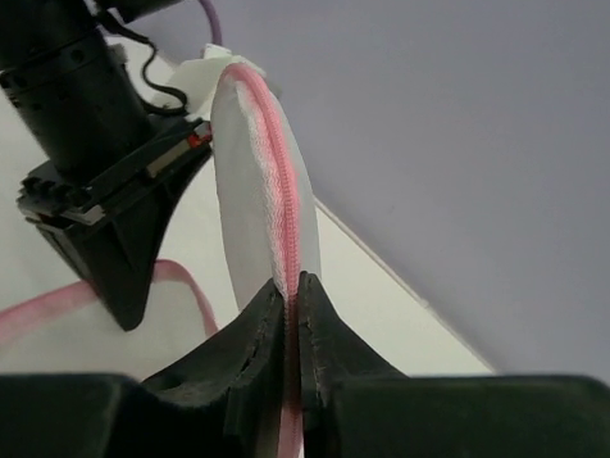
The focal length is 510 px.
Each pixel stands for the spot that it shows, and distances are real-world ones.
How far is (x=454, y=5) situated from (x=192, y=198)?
35.1cm

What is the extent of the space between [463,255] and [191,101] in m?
0.412

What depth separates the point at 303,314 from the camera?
11.0 centimetres

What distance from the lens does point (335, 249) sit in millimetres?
617

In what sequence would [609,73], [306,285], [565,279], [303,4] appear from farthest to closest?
[303,4], [565,279], [609,73], [306,285]

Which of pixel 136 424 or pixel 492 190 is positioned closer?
pixel 136 424

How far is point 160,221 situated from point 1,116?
12.95 inches

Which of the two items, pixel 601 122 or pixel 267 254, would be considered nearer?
pixel 267 254

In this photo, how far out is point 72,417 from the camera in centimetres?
3.3

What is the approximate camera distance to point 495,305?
59.2 cm

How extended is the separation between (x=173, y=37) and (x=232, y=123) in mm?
715

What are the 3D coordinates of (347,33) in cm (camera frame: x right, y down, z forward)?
(5.3, -24.0, 62.0)

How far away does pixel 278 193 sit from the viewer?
14.2cm

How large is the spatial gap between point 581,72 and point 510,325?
0.285m

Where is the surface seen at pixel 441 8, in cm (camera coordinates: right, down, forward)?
(14.9, -24.0, 54.4)

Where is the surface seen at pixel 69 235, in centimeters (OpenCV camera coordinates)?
(-11.9, 0.3, 25.6)

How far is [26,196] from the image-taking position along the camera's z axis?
268 mm

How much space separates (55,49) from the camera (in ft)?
0.759

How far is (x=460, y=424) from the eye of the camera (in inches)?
1.26

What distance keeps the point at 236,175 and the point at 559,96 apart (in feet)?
1.447

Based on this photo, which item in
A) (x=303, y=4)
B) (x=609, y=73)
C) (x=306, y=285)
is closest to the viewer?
(x=306, y=285)

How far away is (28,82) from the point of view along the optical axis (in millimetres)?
235

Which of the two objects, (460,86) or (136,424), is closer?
(136,424)
